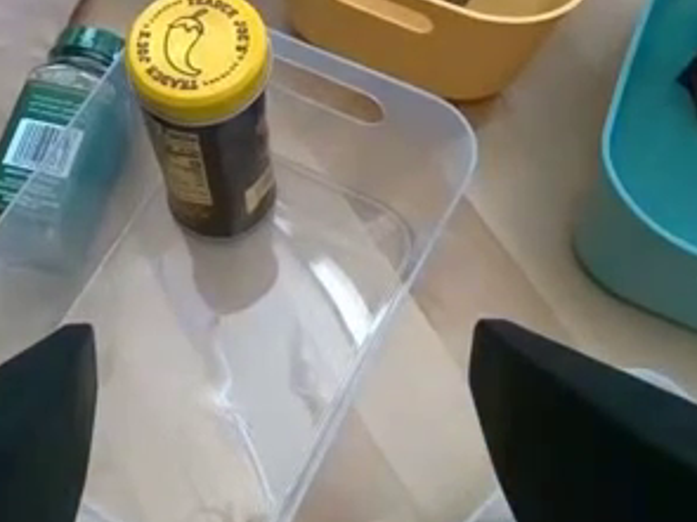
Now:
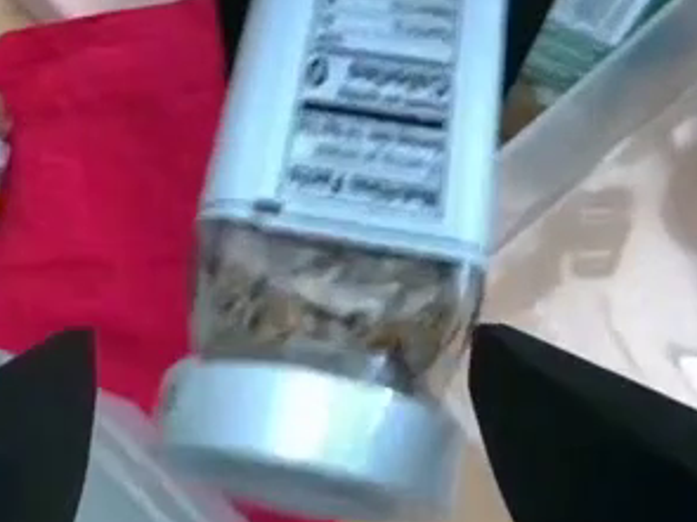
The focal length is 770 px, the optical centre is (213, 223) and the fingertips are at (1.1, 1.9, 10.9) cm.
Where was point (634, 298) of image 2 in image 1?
[148, 356]
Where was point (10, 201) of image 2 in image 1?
out of view
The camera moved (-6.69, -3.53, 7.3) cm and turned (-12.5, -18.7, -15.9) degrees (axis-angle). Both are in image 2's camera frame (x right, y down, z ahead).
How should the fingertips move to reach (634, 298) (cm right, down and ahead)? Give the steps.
Match in image 1: (148, 356)
Lens distortion: small
With the camera's turn undone = (148, 356) rotated by (12.5, 18.7, 15.9) degrees = (389, 201)
Shift in x = 389 - 634 = -245 px
Pixels from centre = 389 - 213 = 176 px
Depth = (focal length * move right - pixels from centre * move ahead) / shift = (770 * (-6.69) - 176 * 7.3) / (-245) = (-5151.3 - 1284.8) / (-245) = -6436.1 / (-245) = 26.3 cm
Right of the camera = (x - centre x) * depth / focal length = (634 - 213) * 26.3 / 770 = 14.4 cm
Down from the camera = (y - centre y) * depth / focal length = (298 - 223) * 26.3 / 770 = 2.6 cm
Offset = (right, down, depth) - fingertips = (14.4, 2.6, 26.3) - (1.1, 1.9, 10.9) = (13.3, 0.7, 15.4) cm
Between the fingers? no
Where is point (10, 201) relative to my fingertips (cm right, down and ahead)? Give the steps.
Match in image 1: out of view, so can't triangulate
Depth by eye ≈ 32.8 cm
Right of the camera = (x - centre x) * depth / focal length = (10 - 213) * 32.8 / 770 = -8.6 cm
Down from the camera = (y - centre y) * depth / focal length = (201 - 223) * 32.8 / 770 = -0.9 cm
Offset = (right, down, depth) - fingertips = (-8.6, -0.9, 32.8) - (1.1, 1.9, 10.9) = (-9.7, -2.8, 21.9) cm
Between the fingers? no
